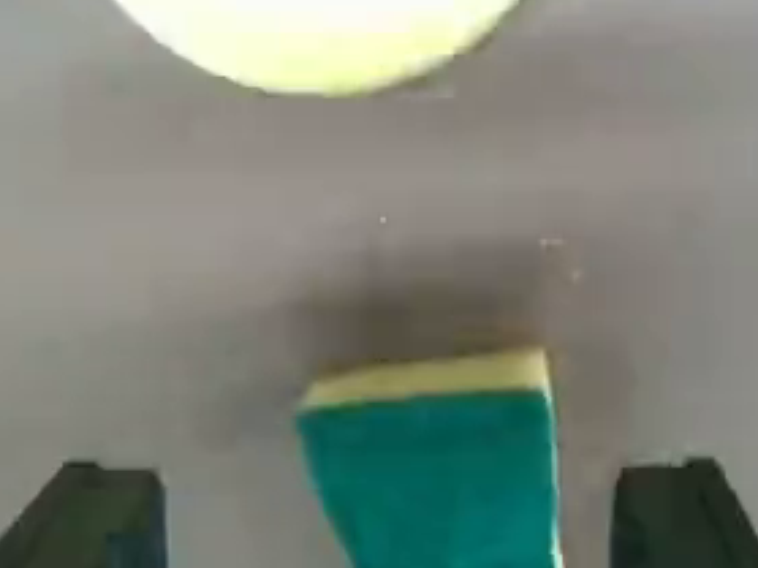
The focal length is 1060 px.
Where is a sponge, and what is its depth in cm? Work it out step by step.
Pixel: (433, 455)
Edge pixels: (352, 558), (554, 532)
Size in the image = √((554 - 352)² + (558 - 532)²) = 204 px
Physical size ≈ 5.2 cm
Distance = focal length × physical size / size in the image = 1060 × 5.2 / 204 = 27.0 cm
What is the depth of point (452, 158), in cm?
27.8
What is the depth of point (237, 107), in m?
0.278
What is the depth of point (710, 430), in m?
0.291
